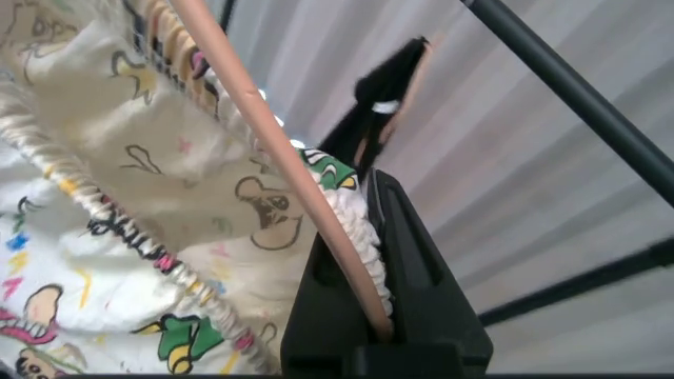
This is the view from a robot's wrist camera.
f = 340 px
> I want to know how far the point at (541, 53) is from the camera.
Approximately 33.8 cm.
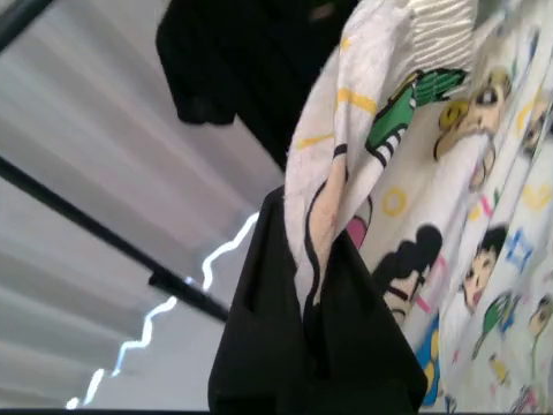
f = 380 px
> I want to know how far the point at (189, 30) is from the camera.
Approximately 55.8 cm.
